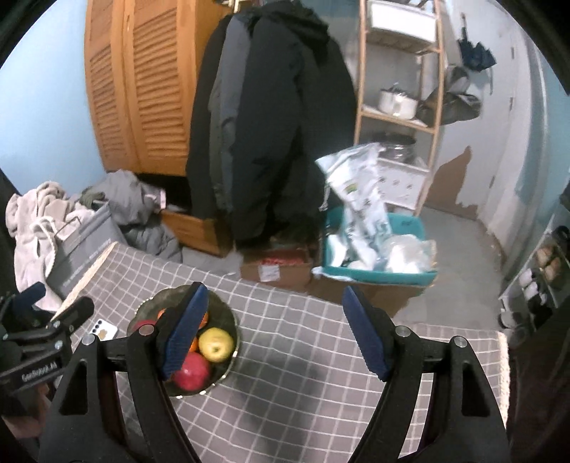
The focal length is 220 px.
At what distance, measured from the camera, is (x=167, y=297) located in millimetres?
430

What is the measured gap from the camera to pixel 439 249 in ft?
3.555

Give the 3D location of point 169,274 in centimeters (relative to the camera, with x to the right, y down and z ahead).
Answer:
(-26.7, 11.0, 49.8)

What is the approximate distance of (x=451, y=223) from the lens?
129.1 cm

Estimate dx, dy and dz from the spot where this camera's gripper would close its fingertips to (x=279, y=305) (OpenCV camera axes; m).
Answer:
(0.005, 0.116, 0.304)

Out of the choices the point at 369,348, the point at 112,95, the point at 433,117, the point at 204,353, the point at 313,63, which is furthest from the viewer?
the point at 112,95

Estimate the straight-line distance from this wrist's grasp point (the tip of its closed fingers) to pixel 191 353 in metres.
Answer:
0.289

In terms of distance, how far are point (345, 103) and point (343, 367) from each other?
0.759 m

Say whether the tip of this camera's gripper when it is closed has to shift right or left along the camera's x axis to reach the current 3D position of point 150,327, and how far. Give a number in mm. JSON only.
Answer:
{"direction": "left", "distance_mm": 51}

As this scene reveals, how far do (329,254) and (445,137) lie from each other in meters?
1.374

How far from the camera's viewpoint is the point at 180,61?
50.3 cm

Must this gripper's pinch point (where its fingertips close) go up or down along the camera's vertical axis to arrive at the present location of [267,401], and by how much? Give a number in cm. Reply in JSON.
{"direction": "down", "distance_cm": 24.4}

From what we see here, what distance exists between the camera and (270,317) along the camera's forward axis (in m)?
0.418

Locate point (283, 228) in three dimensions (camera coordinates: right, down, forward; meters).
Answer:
(0.035, -0.012, 1.033)

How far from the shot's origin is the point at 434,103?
0.529 metres

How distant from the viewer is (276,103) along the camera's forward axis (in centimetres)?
49.4

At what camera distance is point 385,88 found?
738 mm

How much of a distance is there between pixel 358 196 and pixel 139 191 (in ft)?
2.758

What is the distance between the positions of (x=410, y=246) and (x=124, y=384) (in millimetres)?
792

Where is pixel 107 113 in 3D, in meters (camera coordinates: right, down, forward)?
(-0.809, -0.562, 0.703)

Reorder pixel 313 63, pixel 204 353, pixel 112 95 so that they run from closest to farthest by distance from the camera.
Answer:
pixel 204 353, pixel 313 63, pixel 112 95

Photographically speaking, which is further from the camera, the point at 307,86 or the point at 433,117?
the point at 433,117

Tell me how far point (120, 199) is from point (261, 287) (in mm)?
696

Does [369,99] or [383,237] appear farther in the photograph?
[369,99]

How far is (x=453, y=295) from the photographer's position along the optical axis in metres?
0.822

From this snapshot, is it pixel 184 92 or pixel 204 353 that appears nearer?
pixel 204 353

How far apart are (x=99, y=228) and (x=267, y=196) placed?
0.546 metres
